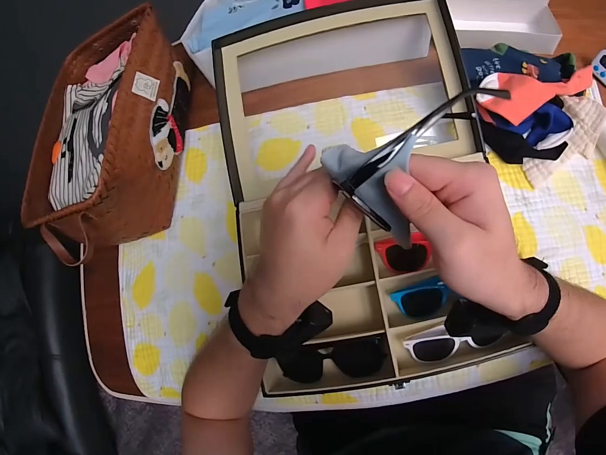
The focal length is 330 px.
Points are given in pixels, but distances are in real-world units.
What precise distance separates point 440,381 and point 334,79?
0.47 m

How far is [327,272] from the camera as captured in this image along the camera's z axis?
0.818 ft

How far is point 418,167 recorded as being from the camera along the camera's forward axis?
19.2 centimetres

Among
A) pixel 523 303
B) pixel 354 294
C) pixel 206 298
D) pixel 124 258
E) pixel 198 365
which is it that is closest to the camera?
pixel 523 303

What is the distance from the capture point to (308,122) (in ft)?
1.61

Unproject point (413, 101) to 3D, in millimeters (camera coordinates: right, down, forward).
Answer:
(161, -190, 452)

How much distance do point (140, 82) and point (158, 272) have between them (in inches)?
11.66

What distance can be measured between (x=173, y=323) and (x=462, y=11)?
717 mm

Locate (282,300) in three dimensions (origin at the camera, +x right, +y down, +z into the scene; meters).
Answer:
(-0.017, 0.057, 0.260)

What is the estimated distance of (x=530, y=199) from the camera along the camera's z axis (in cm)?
37.5

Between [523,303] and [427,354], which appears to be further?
[427,354]

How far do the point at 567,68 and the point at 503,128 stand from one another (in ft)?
0.65

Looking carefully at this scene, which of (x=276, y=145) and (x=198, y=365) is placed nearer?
(x=198, y=365)

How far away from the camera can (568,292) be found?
207 mm

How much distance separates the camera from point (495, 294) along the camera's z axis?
0.18 metres

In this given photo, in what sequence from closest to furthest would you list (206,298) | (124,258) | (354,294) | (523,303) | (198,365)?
(523,303) → (198,365) → (354,294) → (206,298) → (124,258)

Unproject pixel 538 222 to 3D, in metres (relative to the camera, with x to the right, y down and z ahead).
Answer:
(0.315, -0.002, 0.366)

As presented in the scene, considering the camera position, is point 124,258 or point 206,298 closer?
point 206,298

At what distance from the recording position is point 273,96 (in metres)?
0.54

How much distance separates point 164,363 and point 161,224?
0.732 ft

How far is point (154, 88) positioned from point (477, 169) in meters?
0.47

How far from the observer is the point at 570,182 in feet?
1.18

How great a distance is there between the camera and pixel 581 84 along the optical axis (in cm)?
33.0
